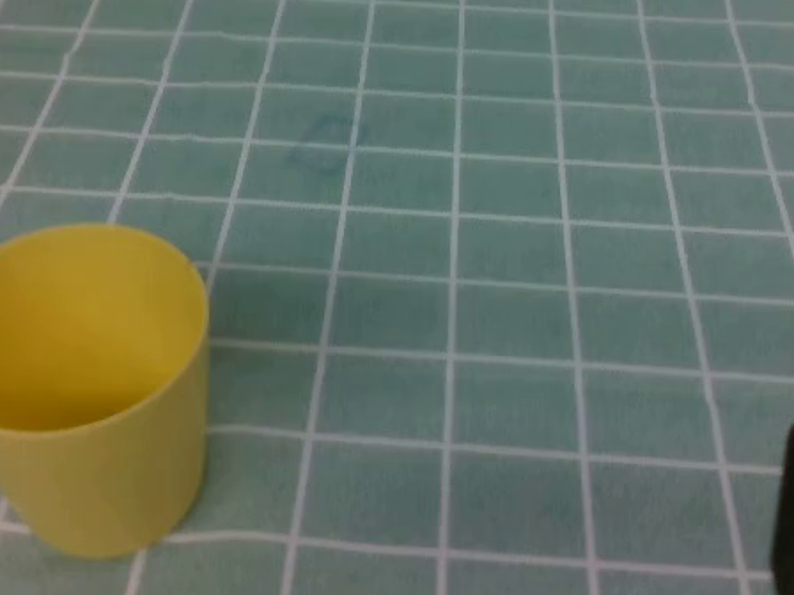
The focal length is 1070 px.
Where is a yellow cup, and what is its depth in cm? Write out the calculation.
Position in the image: (62, 346)
Opposite edges: (62, 227), (62, 549)
Span in the image = 549 - 227 = 322 px
True span ~ 9.9 cm
Distance from the camera = focal length * true span / span in the image = 1070 * 9.9 / 322 = 32.9 cm
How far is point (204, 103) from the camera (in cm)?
51.7
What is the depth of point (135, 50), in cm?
54.4
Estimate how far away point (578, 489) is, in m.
0.372
